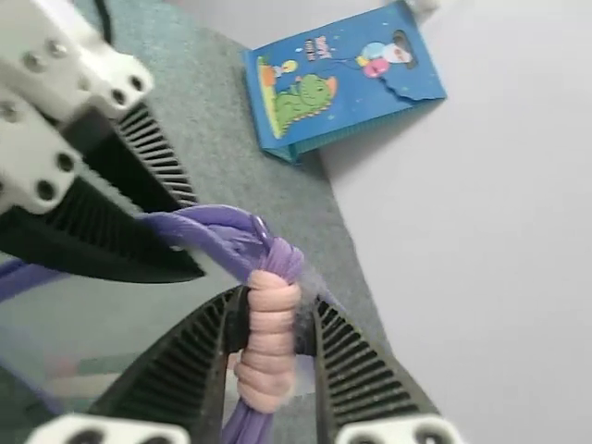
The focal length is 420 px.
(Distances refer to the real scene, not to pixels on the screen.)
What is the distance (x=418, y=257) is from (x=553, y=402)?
22.3 centimetres

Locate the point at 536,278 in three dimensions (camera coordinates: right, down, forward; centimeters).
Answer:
(26.2, 6.4, 47.6)

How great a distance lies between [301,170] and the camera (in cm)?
65.5

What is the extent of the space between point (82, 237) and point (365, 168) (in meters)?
0.561

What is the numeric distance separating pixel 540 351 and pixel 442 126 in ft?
1.010

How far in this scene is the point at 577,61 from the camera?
0.476 meters

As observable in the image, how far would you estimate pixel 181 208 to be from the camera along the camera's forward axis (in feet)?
0.521

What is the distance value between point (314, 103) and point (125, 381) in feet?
1.876

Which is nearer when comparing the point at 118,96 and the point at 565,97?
the point at 118,96

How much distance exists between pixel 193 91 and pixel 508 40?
1.361 feet

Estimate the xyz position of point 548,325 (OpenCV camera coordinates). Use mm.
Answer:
(268, 113, 462)

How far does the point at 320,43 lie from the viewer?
0.650 m

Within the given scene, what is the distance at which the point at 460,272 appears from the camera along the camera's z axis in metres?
0.536

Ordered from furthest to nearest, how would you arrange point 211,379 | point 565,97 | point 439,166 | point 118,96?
point 439,166 > point 565,97 > point 118,96 > point 211,379

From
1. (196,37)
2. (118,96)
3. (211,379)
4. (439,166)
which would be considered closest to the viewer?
(211,379)

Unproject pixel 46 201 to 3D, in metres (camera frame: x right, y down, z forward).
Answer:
(-0.073, -0.006, 0.117)

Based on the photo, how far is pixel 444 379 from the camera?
20.95 inches

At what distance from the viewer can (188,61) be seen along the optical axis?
1.953ft

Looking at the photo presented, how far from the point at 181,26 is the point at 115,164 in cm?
57.0

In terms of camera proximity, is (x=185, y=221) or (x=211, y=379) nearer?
(x=211, y=379)

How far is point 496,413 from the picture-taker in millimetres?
486

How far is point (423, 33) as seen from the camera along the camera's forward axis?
2.040ft
